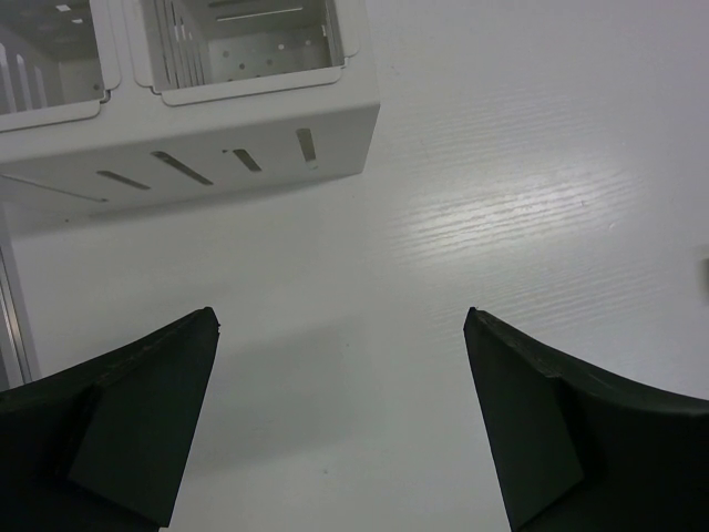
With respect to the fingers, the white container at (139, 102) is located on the left.
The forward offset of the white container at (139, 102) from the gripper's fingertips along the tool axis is 2.8 inches.
